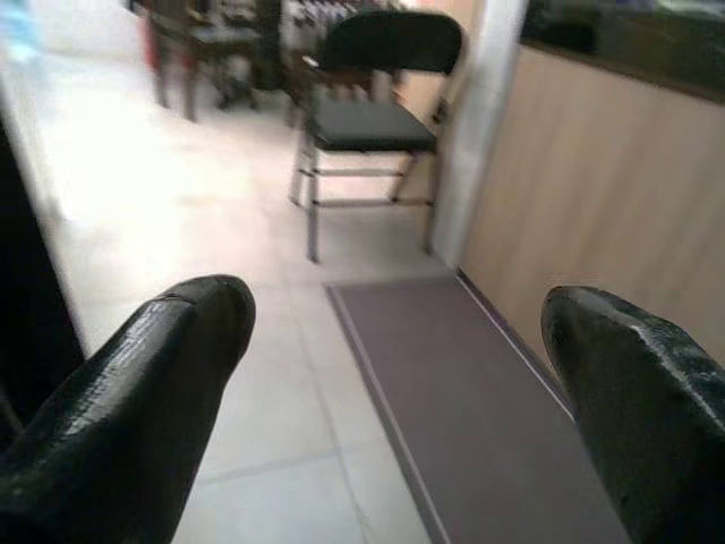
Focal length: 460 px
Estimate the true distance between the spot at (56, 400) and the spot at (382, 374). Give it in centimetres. 109.2 centimeters
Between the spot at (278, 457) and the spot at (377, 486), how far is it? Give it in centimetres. 20.5 centimeters
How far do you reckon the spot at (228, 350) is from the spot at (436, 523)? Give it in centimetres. 89.7 centimeters
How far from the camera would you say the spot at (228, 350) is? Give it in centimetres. 9.2 centimeters
